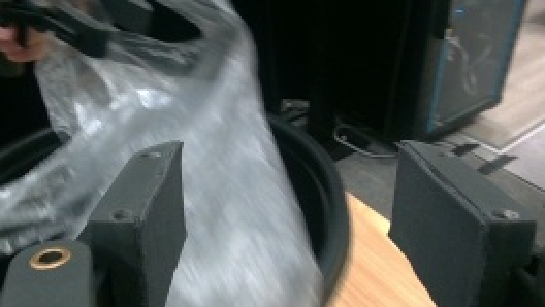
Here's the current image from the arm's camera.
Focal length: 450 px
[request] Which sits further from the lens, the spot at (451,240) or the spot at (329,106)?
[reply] spot at (329,106)
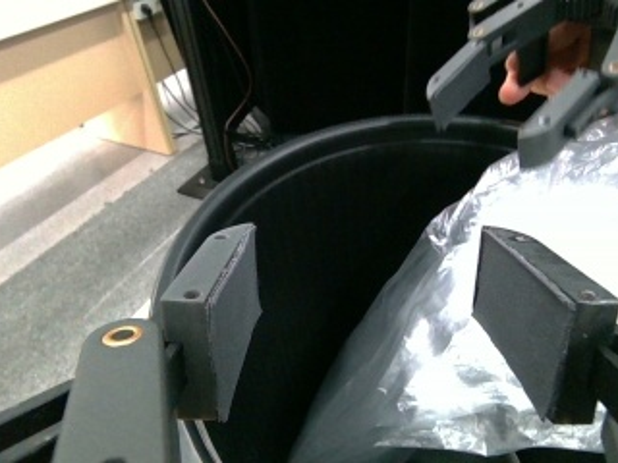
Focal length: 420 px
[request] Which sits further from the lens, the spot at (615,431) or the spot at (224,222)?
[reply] spot at (224,222)
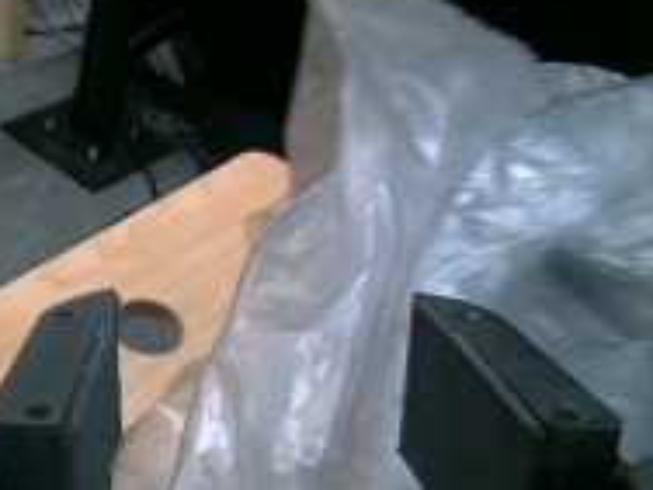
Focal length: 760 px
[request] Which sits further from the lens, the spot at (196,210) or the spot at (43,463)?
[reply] spot at (196,210)
